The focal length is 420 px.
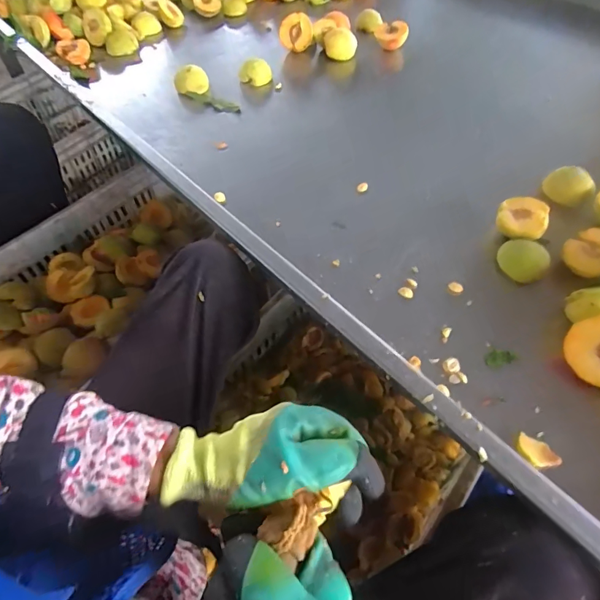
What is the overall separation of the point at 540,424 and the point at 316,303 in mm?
240

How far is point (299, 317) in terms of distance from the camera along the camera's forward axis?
0.665m

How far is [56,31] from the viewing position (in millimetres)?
904

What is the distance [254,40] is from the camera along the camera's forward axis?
0.907 meters

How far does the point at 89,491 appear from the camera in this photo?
0.285 metres

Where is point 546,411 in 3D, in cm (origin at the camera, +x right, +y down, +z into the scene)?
(23.6, 10.7, 40.6)

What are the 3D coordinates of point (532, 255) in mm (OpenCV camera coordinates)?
(272, -52, 498)

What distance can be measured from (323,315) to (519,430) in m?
0.213

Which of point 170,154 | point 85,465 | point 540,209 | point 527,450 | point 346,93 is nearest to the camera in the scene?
point 85,465

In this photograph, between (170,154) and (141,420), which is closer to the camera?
(141,420)

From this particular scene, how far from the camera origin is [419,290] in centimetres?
50.3

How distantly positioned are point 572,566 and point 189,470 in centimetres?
27.0

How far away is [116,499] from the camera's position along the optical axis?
291 mm

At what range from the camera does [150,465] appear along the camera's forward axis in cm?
28.2

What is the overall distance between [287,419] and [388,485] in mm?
298

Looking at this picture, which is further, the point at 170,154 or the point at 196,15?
the point at 196,15

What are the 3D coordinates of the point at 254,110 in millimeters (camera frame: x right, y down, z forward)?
(-81, -341, 766)

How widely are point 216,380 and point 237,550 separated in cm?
38.5

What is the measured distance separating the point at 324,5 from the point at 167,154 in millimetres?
679

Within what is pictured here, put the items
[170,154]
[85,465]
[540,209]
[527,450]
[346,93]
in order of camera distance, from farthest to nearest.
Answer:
[346,93]
[170,154]
[540,209]
[527,450]
[85,465]

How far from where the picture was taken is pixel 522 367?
43.6 cm

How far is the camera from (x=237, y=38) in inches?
36.75

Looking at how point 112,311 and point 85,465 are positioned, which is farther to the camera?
point 112,311
